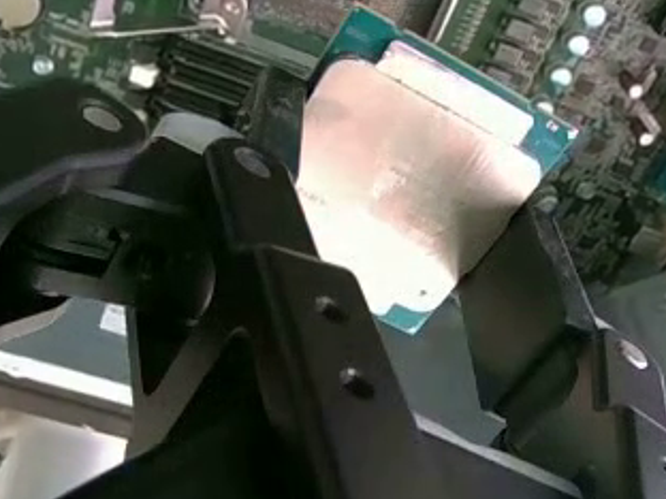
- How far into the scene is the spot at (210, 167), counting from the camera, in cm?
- 10.9 cm
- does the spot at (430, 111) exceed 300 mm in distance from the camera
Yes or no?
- No
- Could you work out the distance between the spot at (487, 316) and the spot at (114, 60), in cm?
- 23.5 cm
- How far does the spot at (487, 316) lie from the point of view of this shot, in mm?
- 144 mm
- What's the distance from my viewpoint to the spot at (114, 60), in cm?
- 33.2 cm
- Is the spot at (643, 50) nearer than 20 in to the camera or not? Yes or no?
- Yes
